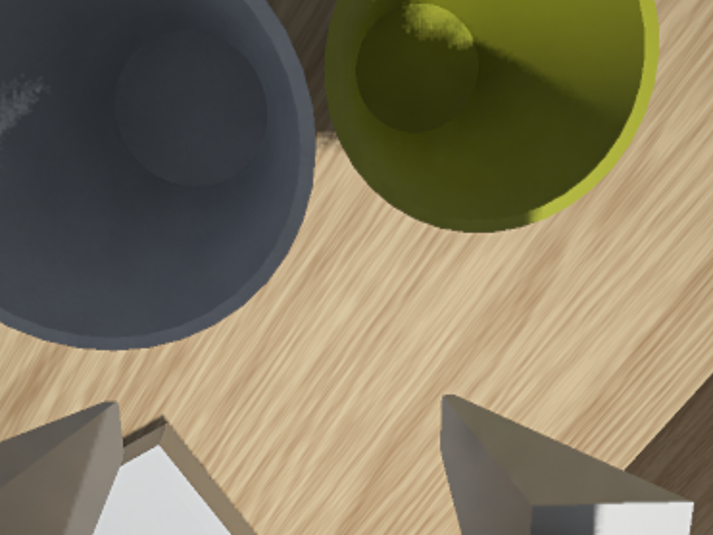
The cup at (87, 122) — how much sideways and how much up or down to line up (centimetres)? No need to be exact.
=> left 6 centimetres; up 7 centimetres
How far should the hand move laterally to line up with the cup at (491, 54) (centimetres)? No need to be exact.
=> right 7 centimetres
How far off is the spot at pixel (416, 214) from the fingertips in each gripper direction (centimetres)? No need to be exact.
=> right 3 centimetres; up 5 centimetres; forward 1 centimetre
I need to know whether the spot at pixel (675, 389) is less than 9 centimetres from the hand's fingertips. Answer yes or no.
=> no
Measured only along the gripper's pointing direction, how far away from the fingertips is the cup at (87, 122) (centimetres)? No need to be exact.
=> ~7 centimetres
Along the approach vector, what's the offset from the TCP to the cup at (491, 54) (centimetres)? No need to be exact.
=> ~9 centimetres
